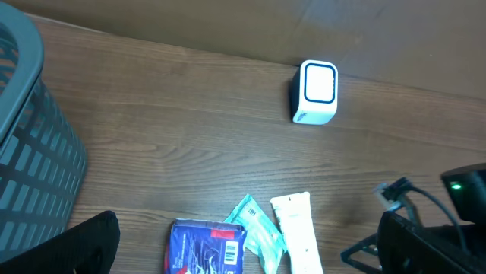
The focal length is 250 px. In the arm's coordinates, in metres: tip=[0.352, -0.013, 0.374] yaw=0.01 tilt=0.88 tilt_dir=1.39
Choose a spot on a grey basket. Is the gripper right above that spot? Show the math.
Grey basket: pixel (42, 151)
Where the gripper would land: (197, 239)
Offset right in the picture ~ -0.191 m
Offset up in the picture ~ 0.090 m
Picture right, in the arm's axes = (cos(yaw), sin(yaw)) = (cos(0.01), sin(0.01)) = (1.000, 0.010)
Picture up, in the arm's axes = (-sin(yaw), cos(yaw)) = (-0.010, 1.000)
Move = offset right * picture right + offset up * picture up = -0.191 * (1.000, 0.010) + 0.090 * (-0.010, 1.000) = (-0.192, 0.088) m
Target = tip + move = (0.352, -0.013) + (-0.192, 0.088) = (0.160, 0.075) m
Length of the move = sqrt((-0.192)**2 + 0.088**2) = 0.211 m
Lined up (within 0.02 m)? 0.211 >= 0.02, so no
